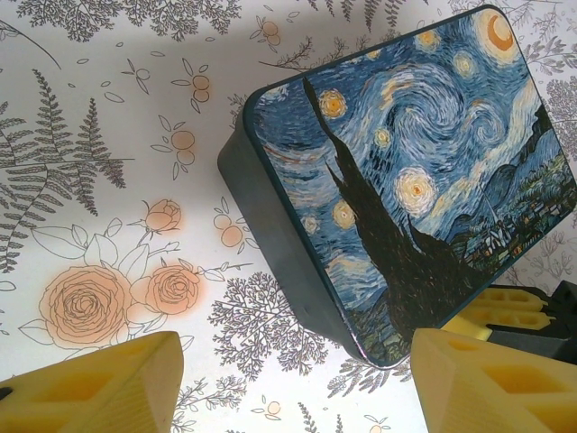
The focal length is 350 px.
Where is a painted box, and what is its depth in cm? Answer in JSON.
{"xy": [393, 173], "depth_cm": 15.7}
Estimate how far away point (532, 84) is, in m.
0.199
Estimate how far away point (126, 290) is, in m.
0.180
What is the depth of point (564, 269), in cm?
31.1
